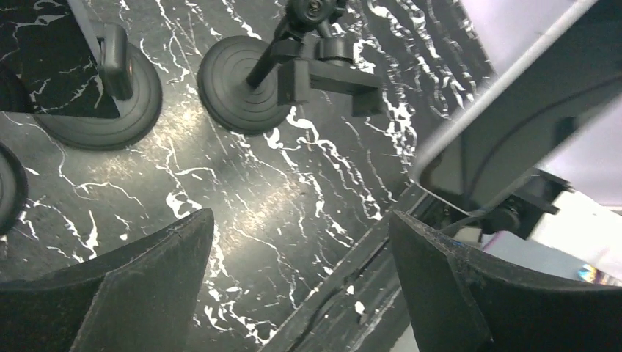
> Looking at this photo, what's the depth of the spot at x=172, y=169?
13.1 inches
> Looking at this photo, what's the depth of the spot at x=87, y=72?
5.6 inches
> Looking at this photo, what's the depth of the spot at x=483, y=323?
2.8 inches
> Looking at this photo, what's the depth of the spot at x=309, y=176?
15.9 inches
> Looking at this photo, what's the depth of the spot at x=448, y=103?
20.7 inches
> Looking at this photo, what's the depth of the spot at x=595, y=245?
13.6 inches
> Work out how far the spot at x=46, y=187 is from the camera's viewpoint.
11.2 inches
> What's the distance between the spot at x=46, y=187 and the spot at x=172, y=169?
4.3 inches
